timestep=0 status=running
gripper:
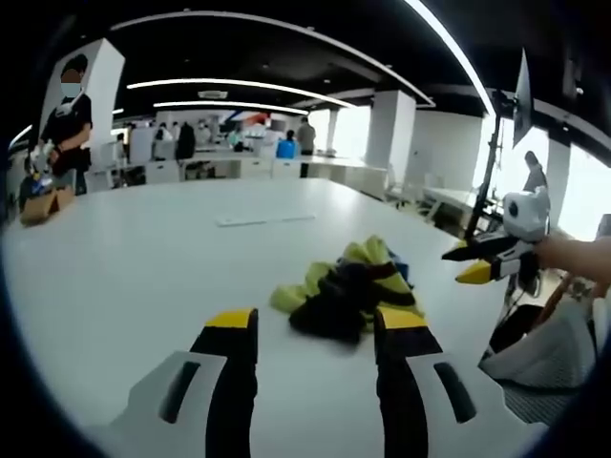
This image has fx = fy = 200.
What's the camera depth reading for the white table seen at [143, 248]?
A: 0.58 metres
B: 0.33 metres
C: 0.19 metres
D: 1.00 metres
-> B
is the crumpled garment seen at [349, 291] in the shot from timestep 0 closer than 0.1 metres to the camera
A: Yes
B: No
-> B
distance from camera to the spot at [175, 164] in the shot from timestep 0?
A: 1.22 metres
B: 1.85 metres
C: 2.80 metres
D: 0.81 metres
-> B
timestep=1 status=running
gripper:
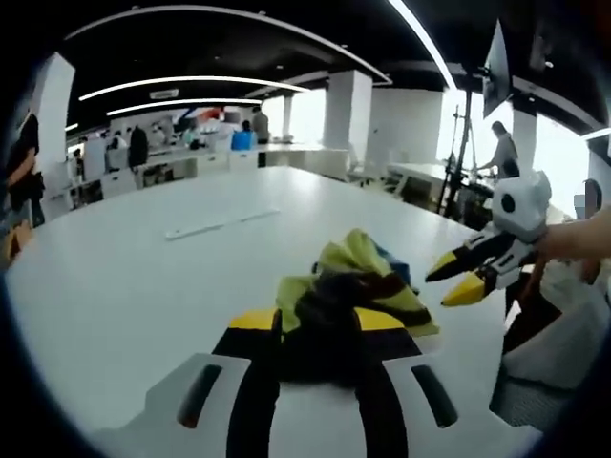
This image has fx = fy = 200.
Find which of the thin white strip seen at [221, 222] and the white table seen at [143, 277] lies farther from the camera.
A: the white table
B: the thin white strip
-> B
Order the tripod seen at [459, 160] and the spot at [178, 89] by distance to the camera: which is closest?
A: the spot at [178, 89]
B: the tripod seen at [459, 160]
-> B
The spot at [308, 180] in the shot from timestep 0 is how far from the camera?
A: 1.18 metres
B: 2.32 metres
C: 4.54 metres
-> A
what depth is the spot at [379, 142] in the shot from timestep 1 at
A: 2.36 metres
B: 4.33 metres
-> B
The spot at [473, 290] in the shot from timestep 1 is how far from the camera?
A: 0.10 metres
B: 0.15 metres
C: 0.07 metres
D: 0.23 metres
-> B
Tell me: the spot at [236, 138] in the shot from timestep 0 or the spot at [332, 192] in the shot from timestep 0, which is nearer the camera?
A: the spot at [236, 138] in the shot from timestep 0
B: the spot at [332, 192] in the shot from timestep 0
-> B
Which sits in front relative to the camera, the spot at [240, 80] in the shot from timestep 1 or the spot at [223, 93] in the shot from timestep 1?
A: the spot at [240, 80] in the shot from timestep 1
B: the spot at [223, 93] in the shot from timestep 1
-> A
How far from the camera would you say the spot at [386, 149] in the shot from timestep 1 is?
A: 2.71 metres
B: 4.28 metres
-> B
